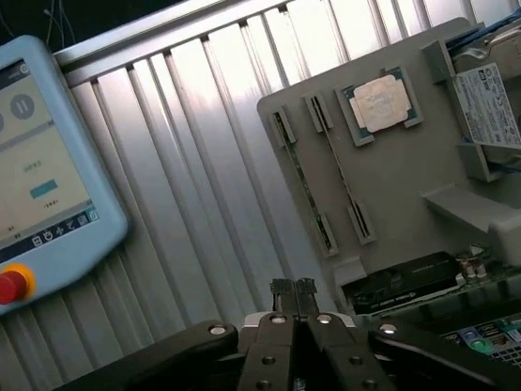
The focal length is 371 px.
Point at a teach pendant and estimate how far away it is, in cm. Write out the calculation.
Location: (32, 176)
Edges: (52, 56), (52, 292)
Size in the image = 292 - 56 = 236 px
Physical size ~ 22.6 cm
Depth = focal length * physical size / size in the image = 371 * 22.6 / 236 = 35.5 cm
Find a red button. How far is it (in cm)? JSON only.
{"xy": [8, 287], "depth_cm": 33.6}
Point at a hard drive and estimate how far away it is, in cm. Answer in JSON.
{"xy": [514, 109], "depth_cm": 24.0}
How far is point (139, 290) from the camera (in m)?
0.39
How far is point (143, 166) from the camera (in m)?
0.37
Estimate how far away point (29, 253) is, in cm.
35.1
